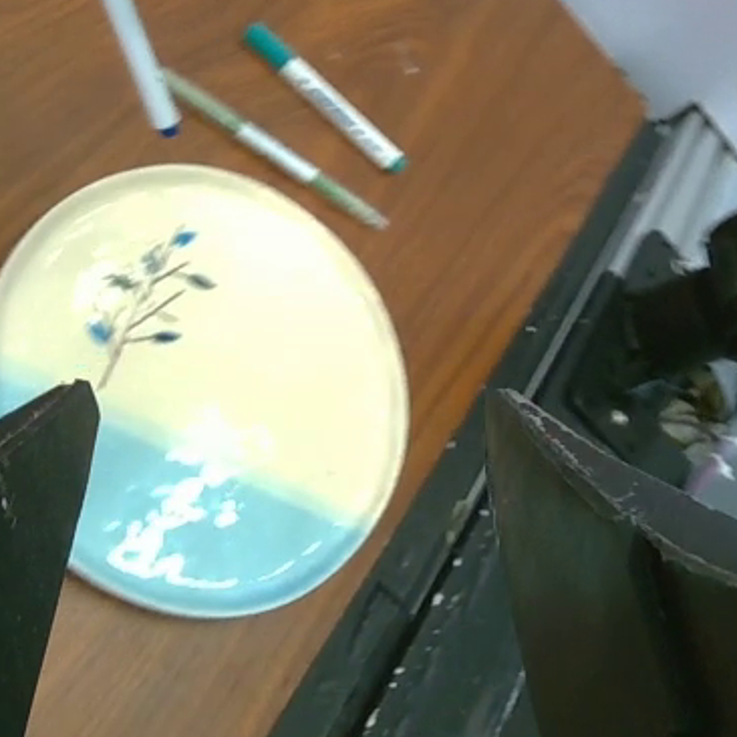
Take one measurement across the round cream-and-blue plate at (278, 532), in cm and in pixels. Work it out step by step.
True size ≈ 20.7 cm
Edge pixels: (80, 189), (317, 587)
Apparent size = √((317 − 80)² + (587 − 189)²) = 463 px
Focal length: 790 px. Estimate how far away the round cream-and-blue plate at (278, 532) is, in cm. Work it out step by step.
Distance = focal length × true size ÷ apparent size = 790 × 20.7 ÷ 463 = 35.3 cm
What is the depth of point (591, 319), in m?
0.53
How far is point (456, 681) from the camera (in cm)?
37.9
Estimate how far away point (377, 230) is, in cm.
46.4
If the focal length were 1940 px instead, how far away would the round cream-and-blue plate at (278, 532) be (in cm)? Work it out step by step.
Distance = focal length × true size ÷ apparent size = 1940 × 20.7 ÷ 463 = 86.7 cm
